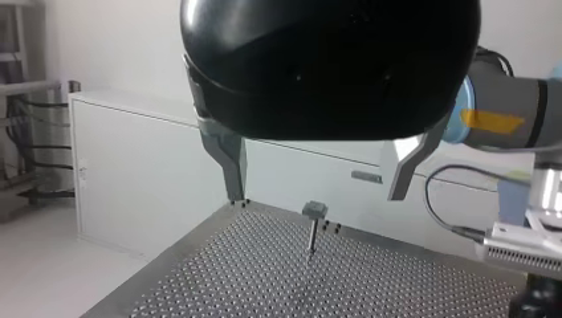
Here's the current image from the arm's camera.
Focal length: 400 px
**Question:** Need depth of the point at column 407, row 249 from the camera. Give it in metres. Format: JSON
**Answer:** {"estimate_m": 0.91}

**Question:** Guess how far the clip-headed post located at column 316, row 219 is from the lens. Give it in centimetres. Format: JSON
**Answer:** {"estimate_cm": 79}

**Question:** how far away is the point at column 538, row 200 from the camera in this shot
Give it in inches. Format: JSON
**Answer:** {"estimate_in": 16}

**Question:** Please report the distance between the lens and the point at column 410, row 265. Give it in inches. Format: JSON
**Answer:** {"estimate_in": 33}

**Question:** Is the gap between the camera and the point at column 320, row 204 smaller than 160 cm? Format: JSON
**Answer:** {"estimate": true}

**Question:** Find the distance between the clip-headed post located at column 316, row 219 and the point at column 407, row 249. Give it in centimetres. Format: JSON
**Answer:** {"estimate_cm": 26}

